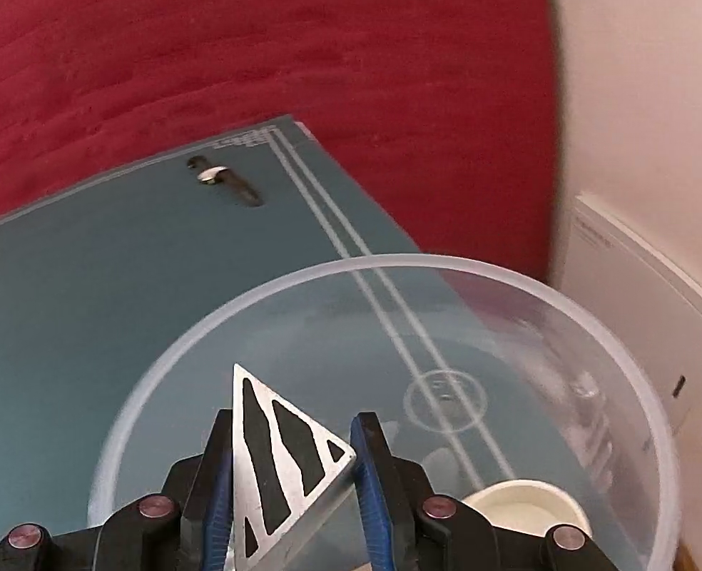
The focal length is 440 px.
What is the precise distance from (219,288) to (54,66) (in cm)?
48.5

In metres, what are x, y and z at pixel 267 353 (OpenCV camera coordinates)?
(-0.042, 0.035, 0.220)

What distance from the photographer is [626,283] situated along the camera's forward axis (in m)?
0.682

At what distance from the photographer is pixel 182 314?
0.273 m

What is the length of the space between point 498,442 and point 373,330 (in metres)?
0.092

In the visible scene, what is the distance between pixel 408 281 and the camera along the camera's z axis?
0.231 m

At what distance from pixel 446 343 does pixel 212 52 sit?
0.524 m

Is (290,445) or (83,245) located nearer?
(290,445)

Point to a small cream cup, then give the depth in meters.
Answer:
(528, 510), 0.131 meters

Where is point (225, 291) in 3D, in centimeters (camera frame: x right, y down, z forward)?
(-8.4, 0.4, 28.7)

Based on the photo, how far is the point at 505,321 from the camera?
0.697 ft

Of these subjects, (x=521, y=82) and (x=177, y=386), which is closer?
(x=177, y=386)

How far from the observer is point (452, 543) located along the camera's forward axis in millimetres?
68

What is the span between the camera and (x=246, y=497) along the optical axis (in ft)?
0.300

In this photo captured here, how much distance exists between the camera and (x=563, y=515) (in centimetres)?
12.2

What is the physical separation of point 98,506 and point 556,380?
8.00 inches

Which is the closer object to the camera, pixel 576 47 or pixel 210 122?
pixel 210 122

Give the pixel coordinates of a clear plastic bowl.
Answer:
[643,396]

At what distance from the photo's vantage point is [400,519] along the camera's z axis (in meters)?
0.076
